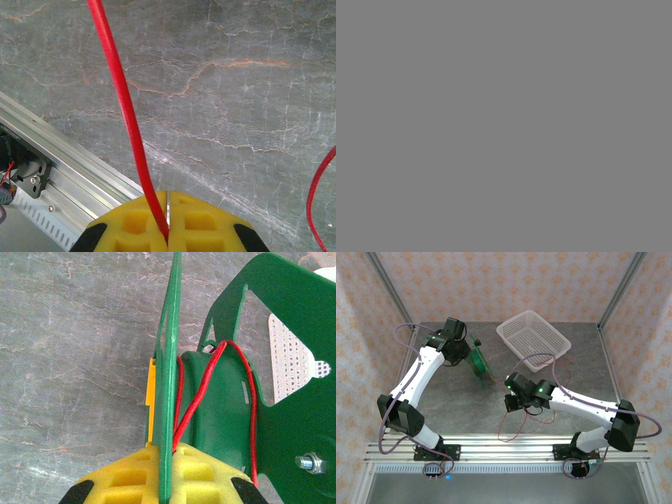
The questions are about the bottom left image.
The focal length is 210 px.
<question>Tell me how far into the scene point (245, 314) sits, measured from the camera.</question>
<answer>36.2cm</answer>
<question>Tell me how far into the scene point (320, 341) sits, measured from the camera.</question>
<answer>9.1cm</answer>
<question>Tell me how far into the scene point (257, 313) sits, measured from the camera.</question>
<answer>37.1cm</answer>
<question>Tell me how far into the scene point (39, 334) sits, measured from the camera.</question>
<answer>26.1cm</answer>
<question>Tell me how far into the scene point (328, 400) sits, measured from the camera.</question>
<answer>8.3cm</answer>
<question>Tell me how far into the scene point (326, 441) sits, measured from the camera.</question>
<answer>8.2cm</answer>
